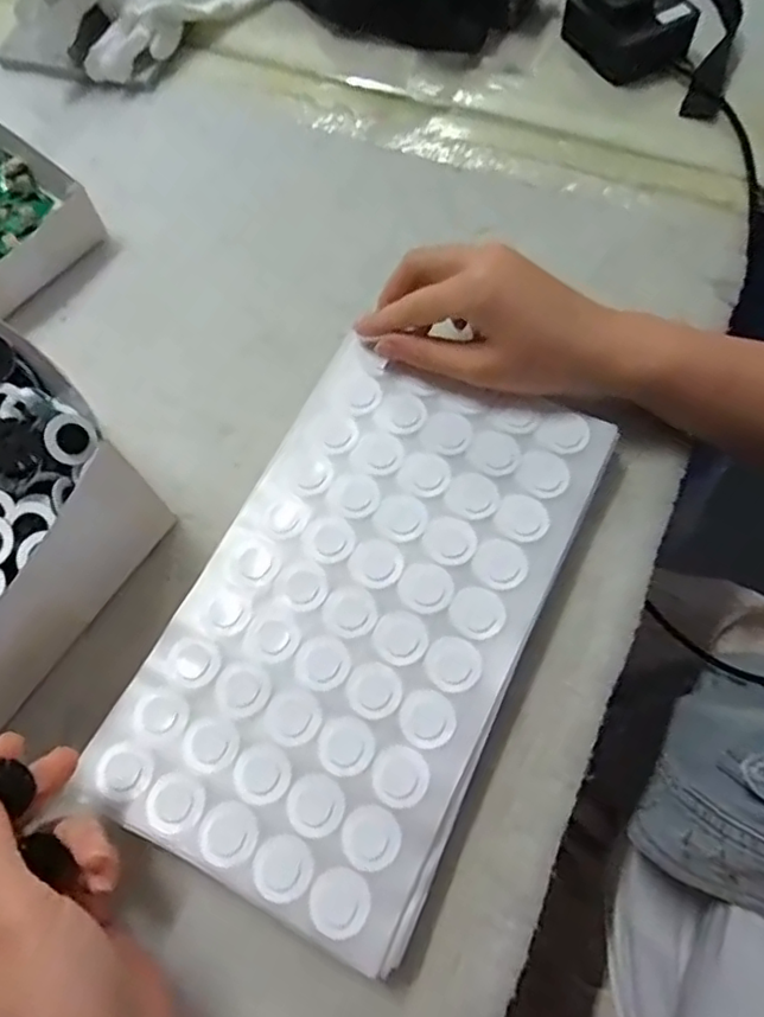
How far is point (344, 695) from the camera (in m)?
0.353
